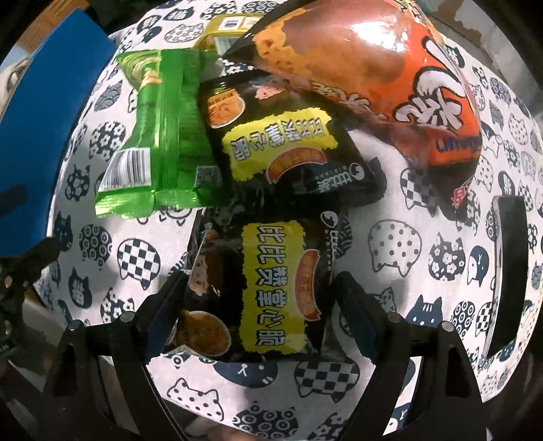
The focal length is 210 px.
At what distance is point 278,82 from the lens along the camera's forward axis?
10.6 centimetres

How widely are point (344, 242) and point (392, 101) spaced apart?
85 mm

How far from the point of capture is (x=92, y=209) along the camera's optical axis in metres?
0.13

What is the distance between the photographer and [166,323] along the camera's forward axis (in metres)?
0.07

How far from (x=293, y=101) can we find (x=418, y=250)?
0.409 ft

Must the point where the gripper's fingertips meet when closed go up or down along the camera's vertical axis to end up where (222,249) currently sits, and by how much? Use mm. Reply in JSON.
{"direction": "up", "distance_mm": 23}

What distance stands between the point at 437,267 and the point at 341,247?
0.08m

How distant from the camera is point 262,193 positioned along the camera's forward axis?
10.4cm

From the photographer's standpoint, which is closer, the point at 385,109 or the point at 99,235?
the point at 385,109

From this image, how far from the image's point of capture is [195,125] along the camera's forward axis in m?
0.09

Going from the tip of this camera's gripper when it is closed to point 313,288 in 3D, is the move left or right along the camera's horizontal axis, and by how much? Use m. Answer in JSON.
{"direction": "right", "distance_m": 0.022}

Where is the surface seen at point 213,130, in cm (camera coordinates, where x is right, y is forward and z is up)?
(-2.7, 10.6, 4.9)

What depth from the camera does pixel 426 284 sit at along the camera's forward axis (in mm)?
108

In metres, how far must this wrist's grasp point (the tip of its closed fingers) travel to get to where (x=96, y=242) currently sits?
0.14

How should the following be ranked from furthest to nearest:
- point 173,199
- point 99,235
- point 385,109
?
point 99,235 > point 173,199 > point 385,109

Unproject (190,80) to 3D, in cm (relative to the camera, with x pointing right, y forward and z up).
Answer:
(-3.9, 9.0, 7.5)

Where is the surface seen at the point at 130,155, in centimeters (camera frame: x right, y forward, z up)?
(-6.3, 8.3, 3.1)

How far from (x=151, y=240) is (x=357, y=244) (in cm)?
13.6

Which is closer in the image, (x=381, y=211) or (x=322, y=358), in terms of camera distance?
(x=322, y=358)

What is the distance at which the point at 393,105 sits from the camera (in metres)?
0.07

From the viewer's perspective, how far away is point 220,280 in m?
0.09

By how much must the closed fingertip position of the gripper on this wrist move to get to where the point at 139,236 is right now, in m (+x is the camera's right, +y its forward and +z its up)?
(-0.089, 0.002, 0.024)

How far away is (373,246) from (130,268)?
0.17 meters

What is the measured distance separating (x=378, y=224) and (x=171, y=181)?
125mm

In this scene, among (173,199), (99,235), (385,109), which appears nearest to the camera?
(385,109)

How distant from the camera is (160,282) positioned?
0.12 metres

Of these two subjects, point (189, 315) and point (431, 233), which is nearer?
point (189, 315)
